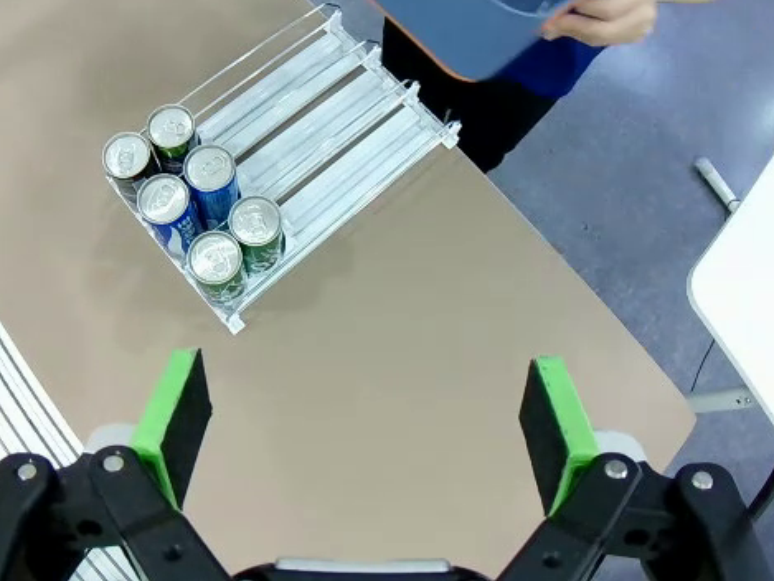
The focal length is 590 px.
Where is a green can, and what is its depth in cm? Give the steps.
Location: (254, 220)
Edges: (238, 241), (281, 223)
Size in pixels = sqrt((281 - 238)**2 + (241 - 223)**2) = 47 px
Actual size ~ 4.4 cm
Depth = focal length * actual size / size in pixels = 590 * 4.4 / 47 = 55.2 cm
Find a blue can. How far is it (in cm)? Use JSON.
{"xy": [208, 167], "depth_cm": 50.5}
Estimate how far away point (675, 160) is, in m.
1.911
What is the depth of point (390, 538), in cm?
59.7
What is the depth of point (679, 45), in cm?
209.9
